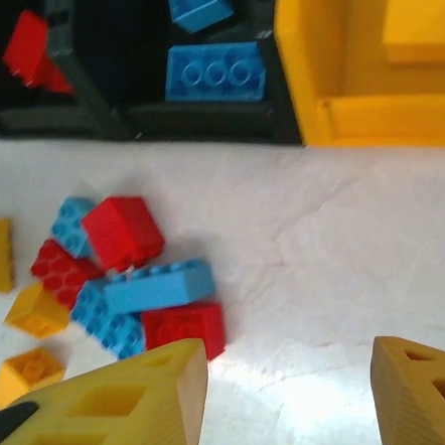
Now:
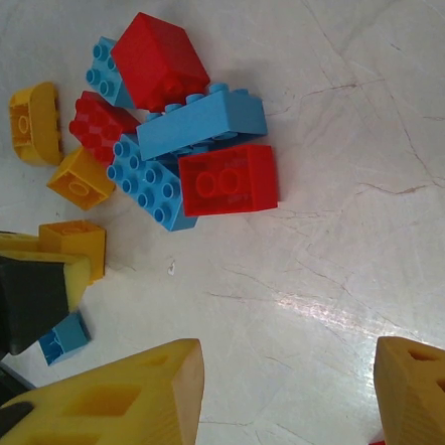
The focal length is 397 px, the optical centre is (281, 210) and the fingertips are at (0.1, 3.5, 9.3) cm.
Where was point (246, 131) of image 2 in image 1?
[200, 296]
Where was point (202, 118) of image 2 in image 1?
[166, 290]
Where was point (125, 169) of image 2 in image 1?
[88, 314]
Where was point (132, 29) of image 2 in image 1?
[102, 209]
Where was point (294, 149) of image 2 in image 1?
[237, 305]
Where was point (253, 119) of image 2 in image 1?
[205, 285]
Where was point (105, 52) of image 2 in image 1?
[71, 212]
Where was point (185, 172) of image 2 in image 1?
[148, 325]
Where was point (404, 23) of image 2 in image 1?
[316, 228]
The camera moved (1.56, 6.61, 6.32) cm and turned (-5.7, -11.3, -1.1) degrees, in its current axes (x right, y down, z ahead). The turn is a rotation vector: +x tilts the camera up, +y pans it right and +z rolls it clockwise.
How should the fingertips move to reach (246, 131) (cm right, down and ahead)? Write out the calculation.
Same point in image 1: (200, 296)
Lens distortion: small
Corrected for the turn = (200, 296) rotated by (5.7, 11.3, 1.1) degrees = (279, 253)
Shift in y = 253 - 131 = 122 px
Pixels from centre = 253 - 210 = 43 px
Depth = (focal length × move down - pixels from centre × move ahead) / shift = (397 × 6.61 - 43 × 6.32) / 122 = (2624.17 - 271.76) / 122 = 2352.41 / 122 = 19.3 cm
Right of the camera = (x - centre x) × depth / focal length = (246 - 281) × 19.3 / 397 = -1.7 cm
Down from the camera = (y - centre y) × depth / focal length = (131 - 210) × 19.3 / 397 = -3.8 cm
From the fingertips = (right, down, depth) - fingertips = (-1.7, -3.8, 19.3) - (0.1, 3.5, 9.3) = (-1.8, -7.3, 10.0) cm
Is that point where the fingertips would close? no
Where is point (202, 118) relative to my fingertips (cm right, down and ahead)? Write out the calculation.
Same point in image 1: (166, 290)
Lens distortion: small
Corrected for the turn = (166, 290) rotated by (5.7, 11.3, 1.1) degrees = (247, 246)
Shift in y = 246 - 118 = 128 px
Pixels from centre = 246 - 210 = 36 px
Depth = (focal length × move down - pixels from centre × move ahead) / shift = (397 × 6.61 - 36 × 6.32) / 128 = (2624.17 - 227.52) / 128 = 2396.65 / 128 = 18.7 cm
Right of the camera = (x - centre x) × depth / focal length = (202 - 281) × 18.7 / 397 = -3.7 cm
Down from the camera = (y - centre y) × depth / focal length = (118 - 210) × 18.7 / 397 = -4.3 cm
From the fingertips = (right, down, depth) - fingertips = (-3.7, -4.3, 18.7) - (0.1, 3.5, 9.3) = (-3.8, -7.8, 9.4) cm
Is that point where the fingertips would close? no
